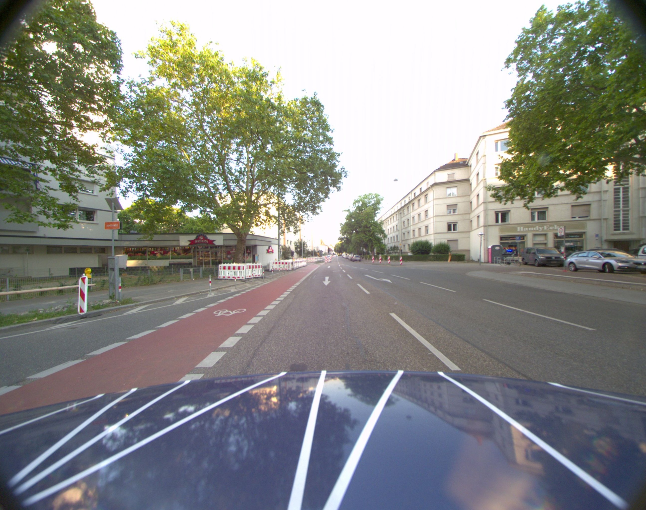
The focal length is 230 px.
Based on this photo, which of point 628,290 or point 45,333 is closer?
point 45,333

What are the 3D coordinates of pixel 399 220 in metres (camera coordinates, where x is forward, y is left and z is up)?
(62.90, -20.82, 10.17)

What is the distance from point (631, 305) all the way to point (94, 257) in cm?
3535

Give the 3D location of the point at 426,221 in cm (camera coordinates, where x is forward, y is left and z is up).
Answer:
(4372, -1967, 695)

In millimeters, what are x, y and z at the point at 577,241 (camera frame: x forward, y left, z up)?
(25970, -28957, 1778)

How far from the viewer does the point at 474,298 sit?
8284 millimetres

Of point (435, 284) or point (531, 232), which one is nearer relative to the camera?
point (435, 284)

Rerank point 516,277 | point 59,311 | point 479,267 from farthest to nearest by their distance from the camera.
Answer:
point 479,267 > point 516,277 > point 59,311

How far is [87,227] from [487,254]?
44278 millimetres

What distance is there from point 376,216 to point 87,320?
58274 mm

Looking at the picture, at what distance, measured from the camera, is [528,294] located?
8.98 m

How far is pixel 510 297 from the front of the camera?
8.49 meters

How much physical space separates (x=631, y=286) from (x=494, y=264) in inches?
758

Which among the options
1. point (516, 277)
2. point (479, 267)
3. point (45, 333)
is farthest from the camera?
point (479, 267)

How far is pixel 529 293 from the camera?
369 inches

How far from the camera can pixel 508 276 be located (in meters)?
15.1

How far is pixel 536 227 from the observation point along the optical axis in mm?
27122

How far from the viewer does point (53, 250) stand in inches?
786

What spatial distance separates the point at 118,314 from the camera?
7374 millimetres

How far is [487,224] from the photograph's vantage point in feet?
95.5

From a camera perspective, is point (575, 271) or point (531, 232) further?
point (531, 232)

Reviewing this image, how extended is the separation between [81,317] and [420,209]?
49.5m

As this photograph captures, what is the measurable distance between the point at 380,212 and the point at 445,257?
3075 centimetres
